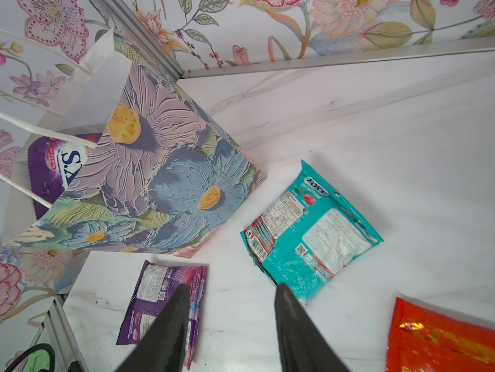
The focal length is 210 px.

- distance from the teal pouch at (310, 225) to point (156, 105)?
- 0.228 m.
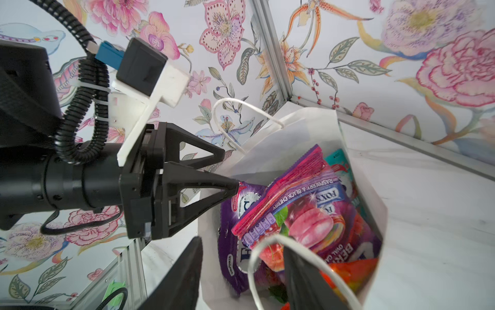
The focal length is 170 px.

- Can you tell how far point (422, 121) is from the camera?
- 0.383 m.
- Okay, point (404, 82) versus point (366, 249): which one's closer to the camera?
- Point (366, 249).
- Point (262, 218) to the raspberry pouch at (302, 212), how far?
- 0.046 m.
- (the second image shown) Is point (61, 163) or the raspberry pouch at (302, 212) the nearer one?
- Point (61, 163).
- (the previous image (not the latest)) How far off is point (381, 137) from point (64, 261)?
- 0.809 m.
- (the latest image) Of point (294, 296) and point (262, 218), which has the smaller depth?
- Point (294, 296).
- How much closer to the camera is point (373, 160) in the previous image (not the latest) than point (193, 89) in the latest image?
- 0.194 m.
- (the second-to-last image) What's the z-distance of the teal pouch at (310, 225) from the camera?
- 0.285 m.
